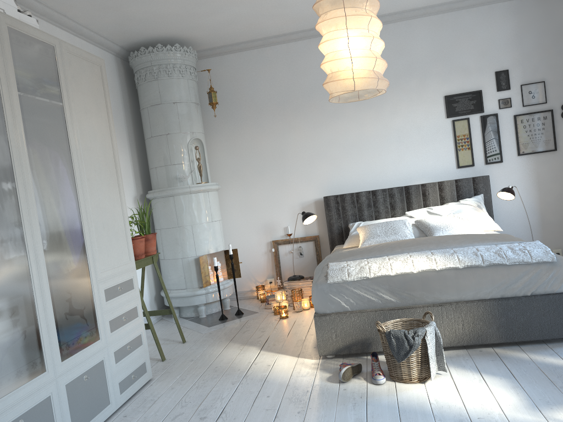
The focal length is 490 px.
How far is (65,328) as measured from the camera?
307 centimetres

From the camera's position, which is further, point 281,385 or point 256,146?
point 256,146

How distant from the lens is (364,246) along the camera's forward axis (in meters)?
4.20

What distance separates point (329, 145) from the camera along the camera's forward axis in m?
5.30

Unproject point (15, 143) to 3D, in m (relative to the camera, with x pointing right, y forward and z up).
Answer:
(-1.25, 2.30, 0.36)

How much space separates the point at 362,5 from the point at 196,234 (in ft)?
10.0

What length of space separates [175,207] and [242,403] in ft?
8.30

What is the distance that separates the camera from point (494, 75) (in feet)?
16.3

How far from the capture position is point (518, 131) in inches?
195

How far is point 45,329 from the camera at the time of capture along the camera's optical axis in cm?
235

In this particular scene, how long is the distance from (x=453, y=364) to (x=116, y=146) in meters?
2.54

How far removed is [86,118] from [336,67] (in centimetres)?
155

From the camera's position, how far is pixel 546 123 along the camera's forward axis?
4.90m

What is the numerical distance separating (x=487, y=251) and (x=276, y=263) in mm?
2700

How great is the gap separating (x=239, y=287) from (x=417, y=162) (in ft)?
7.90

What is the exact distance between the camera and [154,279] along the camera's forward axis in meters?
5.20

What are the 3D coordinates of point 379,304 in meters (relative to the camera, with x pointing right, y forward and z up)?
(0.63, 3.15, -0.54)

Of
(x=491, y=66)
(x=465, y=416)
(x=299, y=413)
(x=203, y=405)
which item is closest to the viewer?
(x=465, y=416)

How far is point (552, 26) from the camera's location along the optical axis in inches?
190

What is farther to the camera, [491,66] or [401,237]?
[491,66]

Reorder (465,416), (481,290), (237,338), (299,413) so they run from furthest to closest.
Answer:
(237,338) > (481,290) > (299,413) > (465,416)

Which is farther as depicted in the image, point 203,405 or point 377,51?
point 203,405

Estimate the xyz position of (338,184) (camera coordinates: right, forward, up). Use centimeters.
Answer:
(63, 531, 39)
